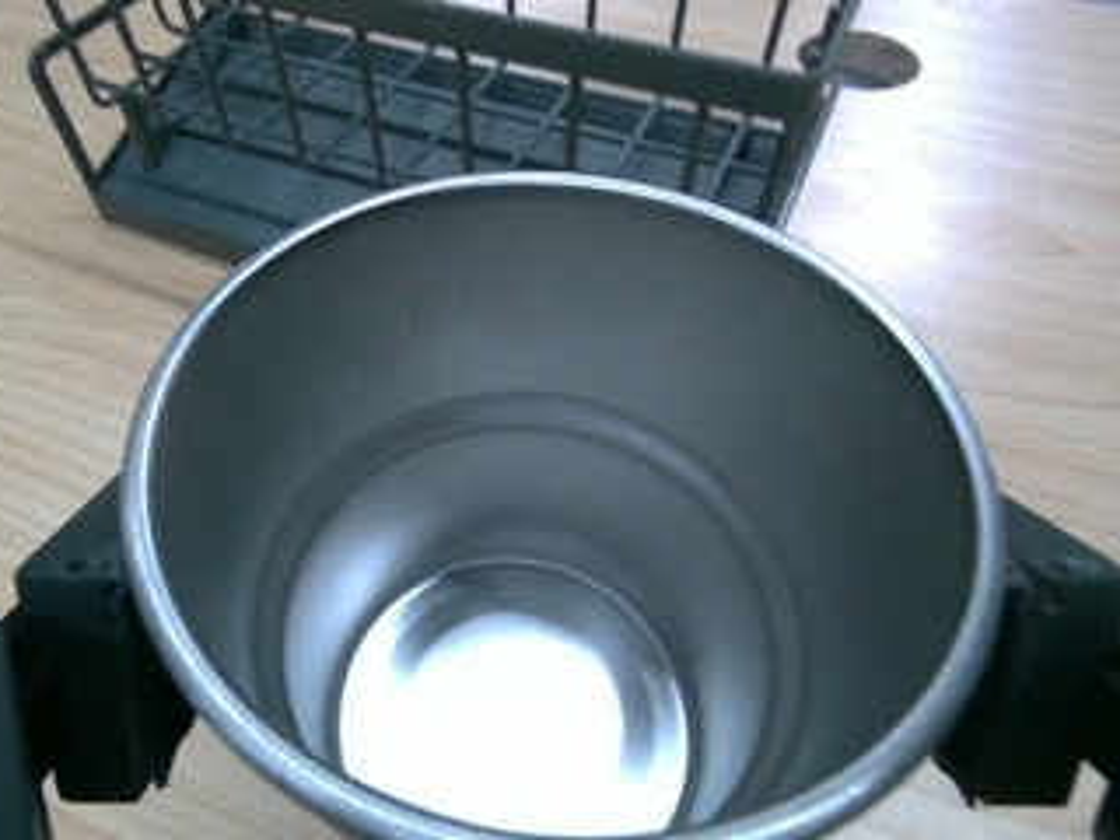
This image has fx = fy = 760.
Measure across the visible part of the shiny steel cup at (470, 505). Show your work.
Real size ≈ 7.7 cm
Edges: (124, 505), (995, 505)
Apparent size = 995 - 124 = 871 px
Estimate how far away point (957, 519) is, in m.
0.070
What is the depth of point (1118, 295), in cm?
23.8
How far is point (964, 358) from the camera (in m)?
0.225
